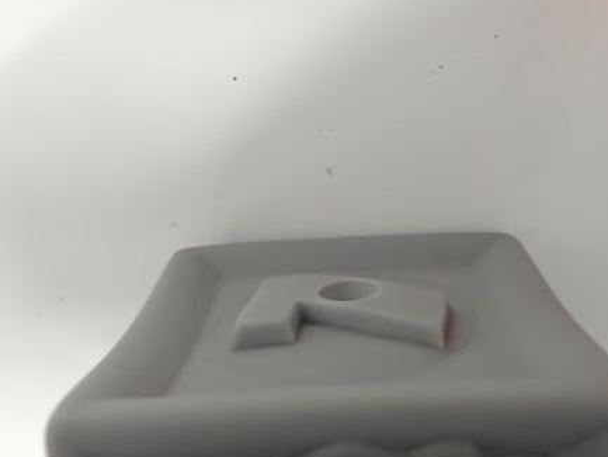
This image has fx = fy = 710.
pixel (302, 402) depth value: 71 mm.
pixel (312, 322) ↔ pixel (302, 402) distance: 23 mm.
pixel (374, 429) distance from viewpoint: 70 mm.
